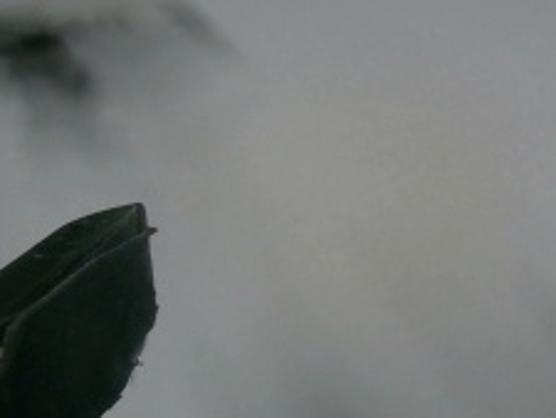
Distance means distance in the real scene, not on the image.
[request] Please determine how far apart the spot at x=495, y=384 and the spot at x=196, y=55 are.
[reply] 27.3 cm
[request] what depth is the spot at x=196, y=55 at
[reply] 35.9 cm
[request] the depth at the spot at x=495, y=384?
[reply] 17.8 cm
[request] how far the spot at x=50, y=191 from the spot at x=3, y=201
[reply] 2.3 cm
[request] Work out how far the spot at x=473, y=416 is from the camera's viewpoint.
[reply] 17.3 cm
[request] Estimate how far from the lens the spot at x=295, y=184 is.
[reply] 26.2 cm
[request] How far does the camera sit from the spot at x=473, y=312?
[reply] 19.8 cm
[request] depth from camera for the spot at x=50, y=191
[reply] 28.9 cm
